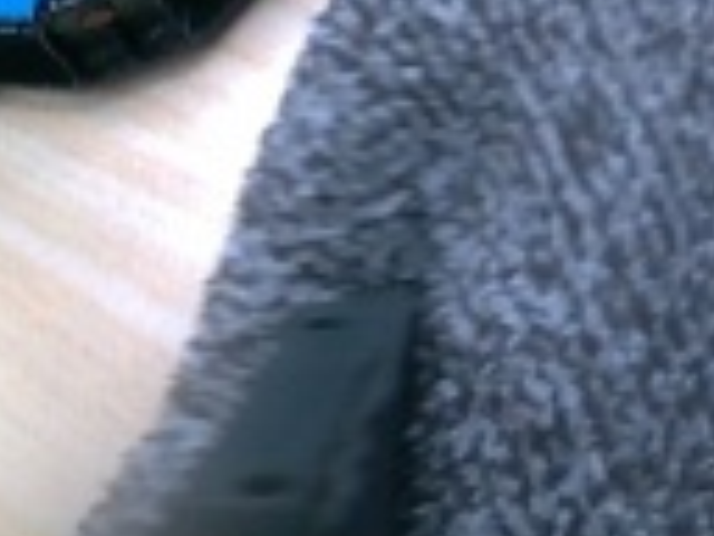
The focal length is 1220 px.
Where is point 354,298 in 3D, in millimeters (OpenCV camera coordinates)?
(0, 3, 101)

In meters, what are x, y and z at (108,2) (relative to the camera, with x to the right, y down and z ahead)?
(-0.025, -0.028, 0.137)

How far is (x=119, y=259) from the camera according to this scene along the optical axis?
5.59 inches

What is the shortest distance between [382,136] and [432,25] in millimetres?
10

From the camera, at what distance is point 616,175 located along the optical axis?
9.6cm

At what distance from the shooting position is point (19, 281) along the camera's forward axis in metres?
0.14

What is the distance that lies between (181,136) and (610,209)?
64mm

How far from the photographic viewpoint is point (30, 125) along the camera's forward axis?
15.1 centimetres

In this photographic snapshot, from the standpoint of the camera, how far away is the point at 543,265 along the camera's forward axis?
0.317 feet

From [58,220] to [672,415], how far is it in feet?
0.27

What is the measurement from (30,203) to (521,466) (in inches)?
3.04

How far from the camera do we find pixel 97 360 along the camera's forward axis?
139mm

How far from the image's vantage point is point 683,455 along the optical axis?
0.295 ft

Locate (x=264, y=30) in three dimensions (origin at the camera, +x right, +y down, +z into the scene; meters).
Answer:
(-0.010, -0.027, 0.146)

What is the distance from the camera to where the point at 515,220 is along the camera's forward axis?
0.10m

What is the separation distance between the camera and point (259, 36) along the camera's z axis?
5.75 inches
